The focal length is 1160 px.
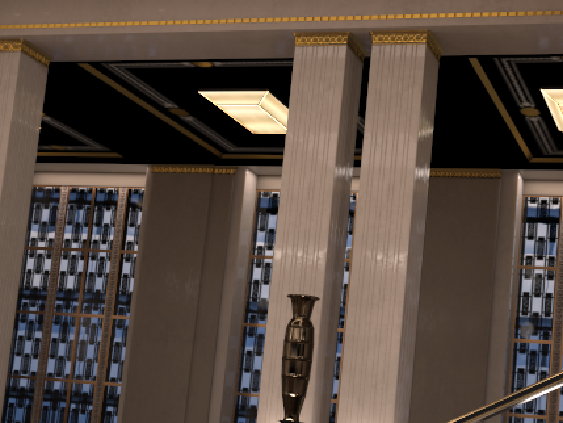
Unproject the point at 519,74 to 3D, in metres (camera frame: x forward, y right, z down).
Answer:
(16.01, 3.30, -1.90)

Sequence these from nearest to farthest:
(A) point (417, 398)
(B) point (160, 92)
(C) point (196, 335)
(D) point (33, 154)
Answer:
(D) point (33, 154) → (B) point (160, 92) → (A) point (417, 398) → (C) point (196, 335)

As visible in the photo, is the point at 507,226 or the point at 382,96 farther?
the point at 507,226

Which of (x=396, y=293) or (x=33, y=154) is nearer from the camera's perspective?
(x=396, y=293)

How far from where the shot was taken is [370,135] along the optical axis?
1437 centimetres

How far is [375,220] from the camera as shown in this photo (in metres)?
14.1

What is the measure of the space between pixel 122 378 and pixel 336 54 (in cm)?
1001

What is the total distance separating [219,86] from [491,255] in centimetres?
580

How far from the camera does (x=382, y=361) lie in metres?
13.7

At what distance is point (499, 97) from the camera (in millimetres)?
17116

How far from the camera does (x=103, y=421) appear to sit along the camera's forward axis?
2305cm

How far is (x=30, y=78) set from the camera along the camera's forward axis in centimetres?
1676

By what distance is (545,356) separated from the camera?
20208 mm

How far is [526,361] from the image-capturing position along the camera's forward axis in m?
20.3

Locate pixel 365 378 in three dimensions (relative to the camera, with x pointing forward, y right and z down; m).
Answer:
(13.69, 1.00, 2.00)

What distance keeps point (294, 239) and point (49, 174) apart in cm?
1150

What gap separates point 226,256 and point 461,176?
4767 mm

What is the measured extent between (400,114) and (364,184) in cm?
97

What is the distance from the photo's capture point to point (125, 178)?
2405cm

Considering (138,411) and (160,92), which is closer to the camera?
(160,92)

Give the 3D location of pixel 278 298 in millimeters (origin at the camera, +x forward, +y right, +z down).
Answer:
(14318, -29, 1083)

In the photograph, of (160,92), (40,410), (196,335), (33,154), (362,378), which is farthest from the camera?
(40,410)

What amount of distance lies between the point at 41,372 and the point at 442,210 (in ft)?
29.4
